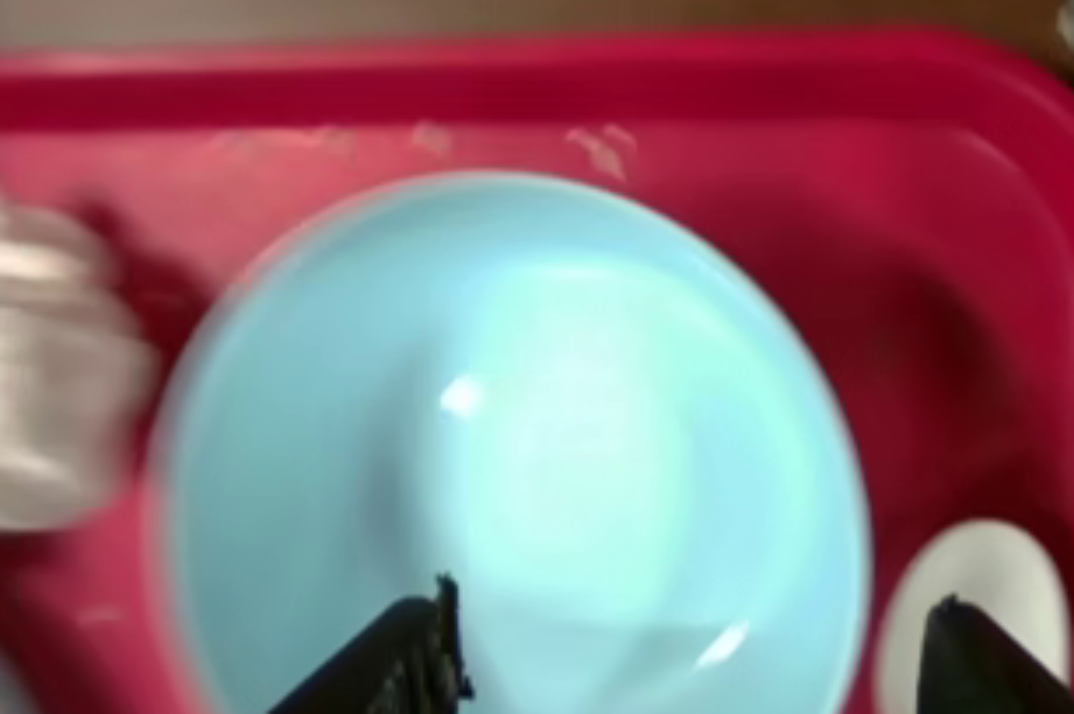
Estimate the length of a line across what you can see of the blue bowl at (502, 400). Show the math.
Real size ≈ 12.7 cm
Opposite edges: (166, 523), (865, 523)
Size in the image = 865 - 166 = 699 px
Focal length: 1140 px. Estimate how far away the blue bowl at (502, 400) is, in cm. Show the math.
Distance = focal length × real size / size in the image = 1140 × 12.7 / 699 = 20.7 cm
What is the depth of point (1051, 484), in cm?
21.0
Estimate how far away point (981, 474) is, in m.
0.21
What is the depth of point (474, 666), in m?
0.23
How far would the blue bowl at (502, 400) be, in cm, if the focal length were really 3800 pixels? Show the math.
Distance = focal length × real size / size in the image = 3800 × 12.7 / 699 = 69.0 cm
